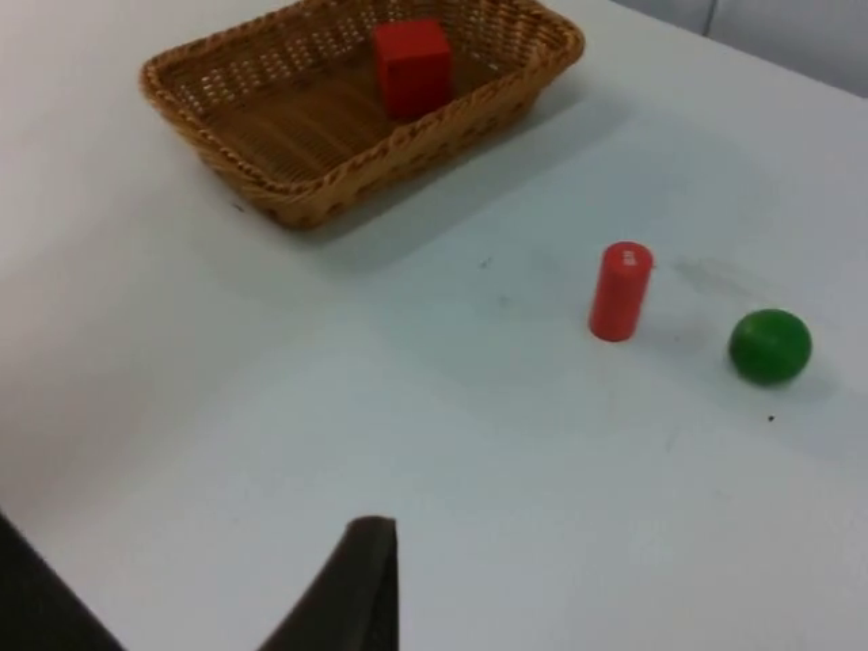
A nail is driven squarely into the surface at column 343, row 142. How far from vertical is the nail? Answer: Approximately 0°
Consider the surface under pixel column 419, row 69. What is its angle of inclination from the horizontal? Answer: Approximately 89°
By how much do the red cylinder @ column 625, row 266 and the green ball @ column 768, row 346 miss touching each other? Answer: Approximately 5.1 centimetres
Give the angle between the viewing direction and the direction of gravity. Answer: Approximately 42°
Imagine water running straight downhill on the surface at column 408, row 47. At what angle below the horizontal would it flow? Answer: Approximately 3°
